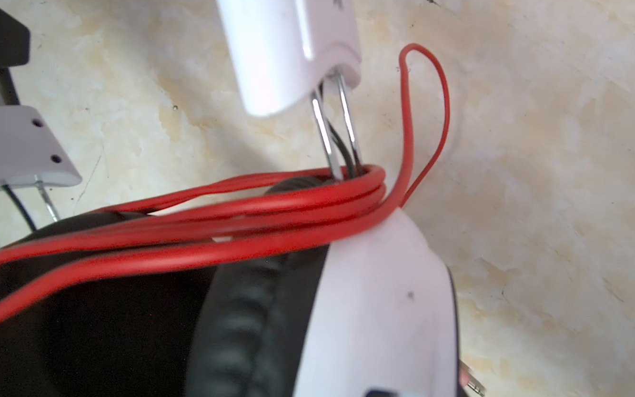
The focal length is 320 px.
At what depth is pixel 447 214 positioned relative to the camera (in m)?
0.217

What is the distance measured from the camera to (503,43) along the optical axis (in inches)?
8.77

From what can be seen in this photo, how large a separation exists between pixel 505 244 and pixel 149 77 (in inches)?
11.11

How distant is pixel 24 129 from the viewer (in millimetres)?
145

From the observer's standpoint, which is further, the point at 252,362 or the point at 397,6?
the point at 397,6

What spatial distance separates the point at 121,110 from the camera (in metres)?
0.250

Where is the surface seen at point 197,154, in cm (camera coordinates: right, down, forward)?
(-8.5, -3.1, 24.1)

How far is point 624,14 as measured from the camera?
0.215 metres

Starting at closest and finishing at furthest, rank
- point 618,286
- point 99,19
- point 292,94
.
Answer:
point 292,94, point 618,286, point 99,19

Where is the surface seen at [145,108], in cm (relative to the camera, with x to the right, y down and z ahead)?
(-12.6, -6.3, 24.8)

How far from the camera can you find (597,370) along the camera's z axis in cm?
19.8

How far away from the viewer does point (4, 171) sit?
13.5 centimetres

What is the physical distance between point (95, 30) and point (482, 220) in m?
0.319

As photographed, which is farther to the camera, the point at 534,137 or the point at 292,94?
the point at 534,137

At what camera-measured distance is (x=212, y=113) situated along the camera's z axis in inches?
9.54

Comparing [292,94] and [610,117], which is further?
[610,117]

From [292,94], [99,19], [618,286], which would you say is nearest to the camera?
[292,94]

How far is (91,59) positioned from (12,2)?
0.268ft

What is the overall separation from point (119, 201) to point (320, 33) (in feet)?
0.753

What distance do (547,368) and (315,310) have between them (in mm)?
222

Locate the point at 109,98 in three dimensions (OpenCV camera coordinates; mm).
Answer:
(-153, -70, 252)

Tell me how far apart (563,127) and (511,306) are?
0.412 ft

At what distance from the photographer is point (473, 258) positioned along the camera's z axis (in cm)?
21.3
